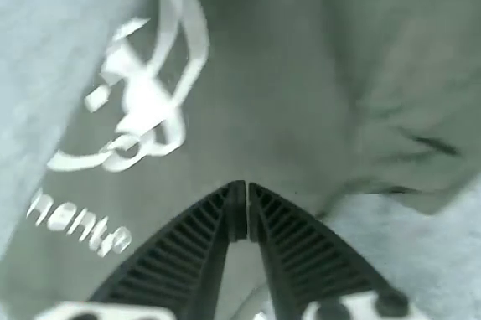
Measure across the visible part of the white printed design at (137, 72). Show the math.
Physical span ≈ 5.2 cm
Endpoints: (106, 57), (186, 97)
Span in the image = √((186 − 106)² + (97 − 57)²) = 89 px
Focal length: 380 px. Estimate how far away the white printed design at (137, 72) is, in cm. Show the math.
Distance = focal length × physical span / span in the image = 380 × 5.2 / 89 = 22.2 cm
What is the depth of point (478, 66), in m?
0.20
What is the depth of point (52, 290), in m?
0.26
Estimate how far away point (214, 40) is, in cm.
21.0
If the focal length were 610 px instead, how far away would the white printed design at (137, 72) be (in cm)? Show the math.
Distance = focal length × physical span / span in the image = 610 × 5.2 / 89 = 35.6 cm
